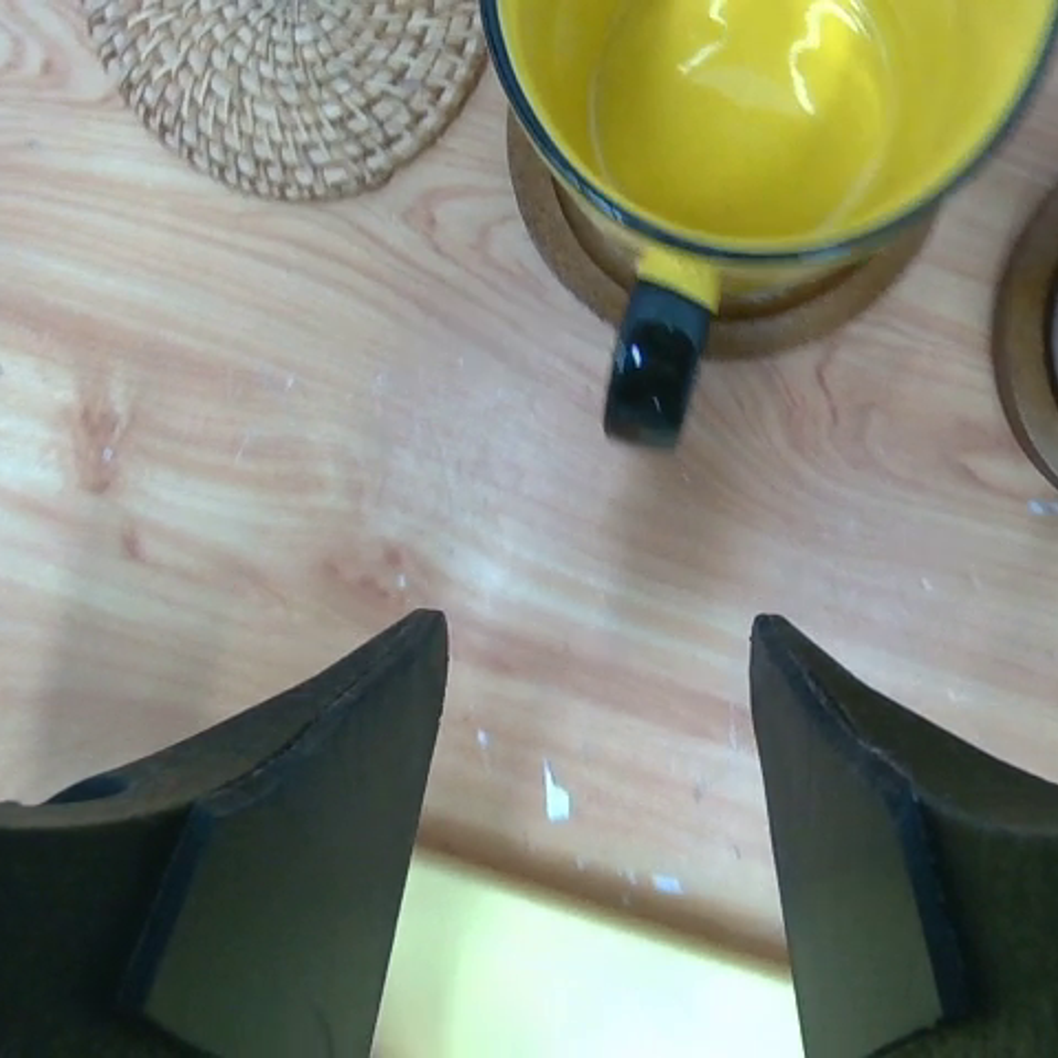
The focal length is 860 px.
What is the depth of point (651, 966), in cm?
25.6
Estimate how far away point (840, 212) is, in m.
0.206
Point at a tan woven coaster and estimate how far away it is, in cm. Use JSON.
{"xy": [283, 98], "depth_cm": 22.0}
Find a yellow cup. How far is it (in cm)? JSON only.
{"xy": [750, 142], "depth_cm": 21.1}
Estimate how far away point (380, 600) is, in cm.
24.6
